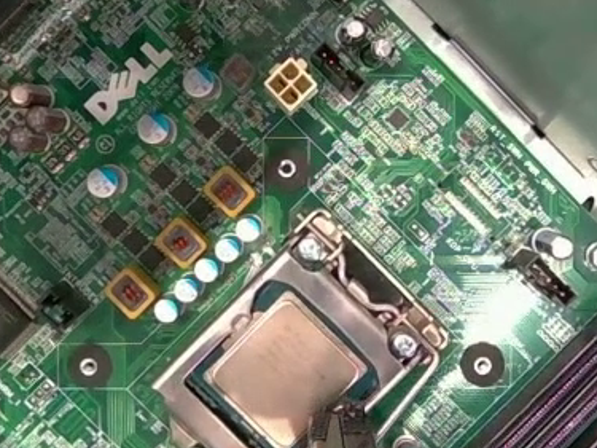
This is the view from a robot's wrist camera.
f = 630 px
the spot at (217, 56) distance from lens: 16.7cm
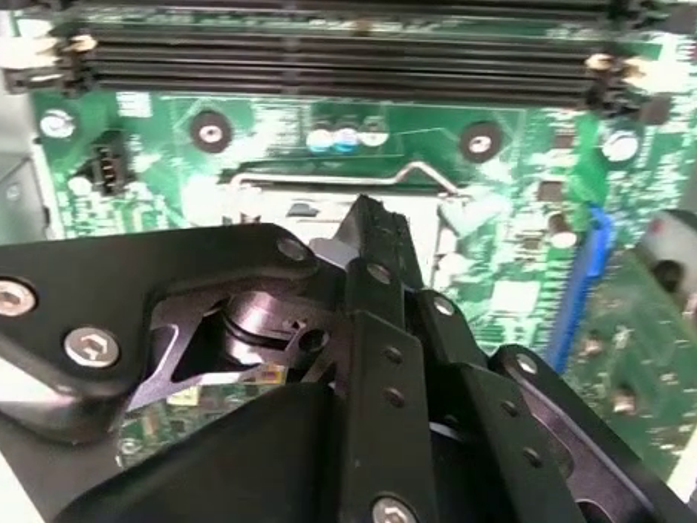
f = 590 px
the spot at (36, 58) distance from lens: 13.8cm
